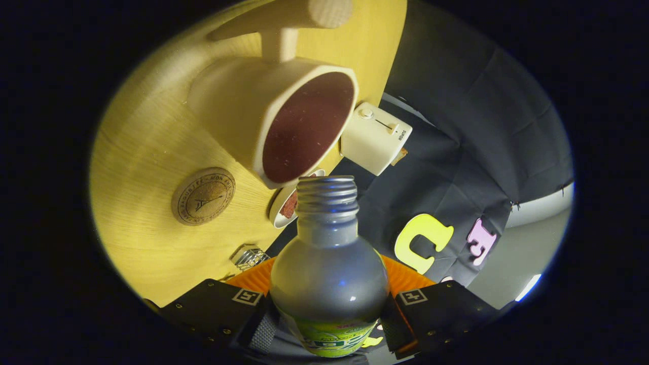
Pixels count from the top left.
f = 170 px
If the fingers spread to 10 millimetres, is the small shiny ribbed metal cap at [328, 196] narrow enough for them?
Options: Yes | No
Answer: No
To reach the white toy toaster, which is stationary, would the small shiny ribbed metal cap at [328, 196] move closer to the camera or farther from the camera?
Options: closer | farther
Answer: farther
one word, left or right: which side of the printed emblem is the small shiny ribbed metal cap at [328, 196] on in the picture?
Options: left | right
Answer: right
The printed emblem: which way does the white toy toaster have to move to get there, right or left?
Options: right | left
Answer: left
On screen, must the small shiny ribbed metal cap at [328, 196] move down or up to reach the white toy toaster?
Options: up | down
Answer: up
